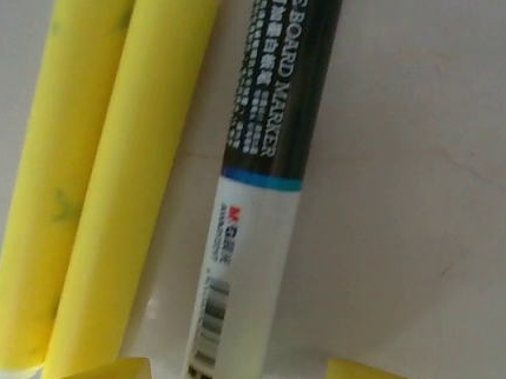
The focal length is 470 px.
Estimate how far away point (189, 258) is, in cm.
10.3
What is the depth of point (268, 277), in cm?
8.9
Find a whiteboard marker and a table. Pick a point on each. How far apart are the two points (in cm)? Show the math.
Whiteboard marker: at (251, 204), depth ≈ 8.4 cm
Table: at (470, 168), depth ≈ 8.8 cm
Gap in the image plane ≈ 4.2 cm
Depth gap = 8.8 − 8.4 = 0.4 cm
Total distance = √(gap in the image plane² + depth gap²) = √(4.2² + 0.4²) = 4.2 cm
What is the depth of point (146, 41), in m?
0.08
